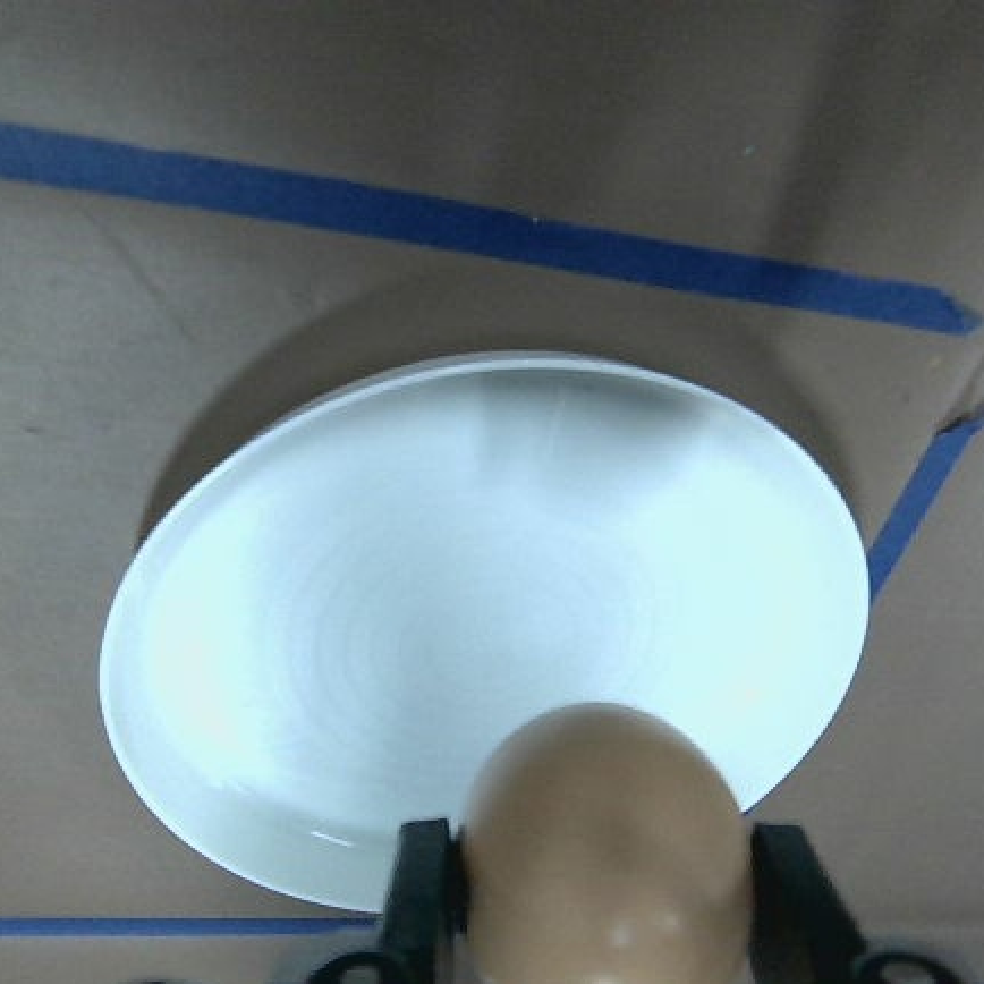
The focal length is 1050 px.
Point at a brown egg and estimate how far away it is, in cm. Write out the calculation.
Pixel: (606, 840)
Edges: (468, 879), (751, 879)
Size in pixels = 751 - 468 = 283 px
Physical size ≈ 3.6 cm
Distance = focal length × physical size / size in pixels = 1050 × 3.6 / 283 = 13.4 cm
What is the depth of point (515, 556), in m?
0.25
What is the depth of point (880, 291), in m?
0.23
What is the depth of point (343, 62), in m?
0.18
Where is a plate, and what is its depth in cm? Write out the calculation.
Pixel: (470, 545)
Edges: (106, 717), (846, 512)
Size in pixels = √((846 - 106)² + (717 - 512)²) = 768 px
Physical size ≈ 17.9 cm
Distance = focal length × physical size / size in pixels = 1050 × 17.9 / 768 = 24.5 cm
